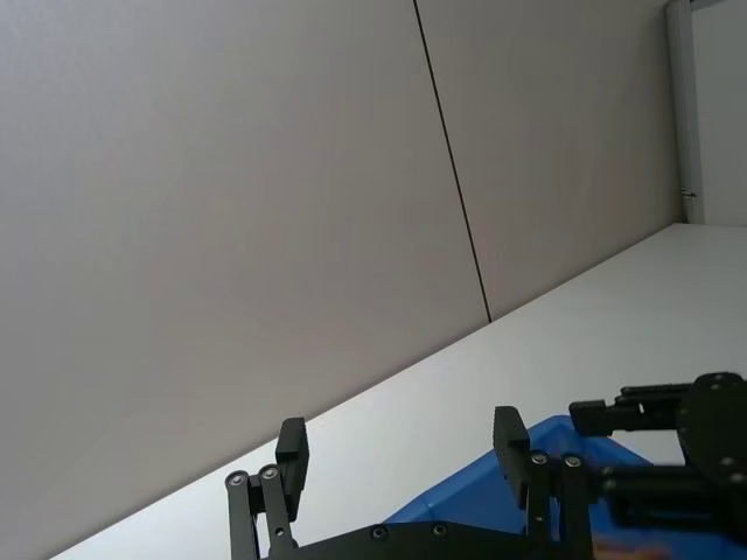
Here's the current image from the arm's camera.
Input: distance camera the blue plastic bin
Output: Roughly 30.2 centimeters.
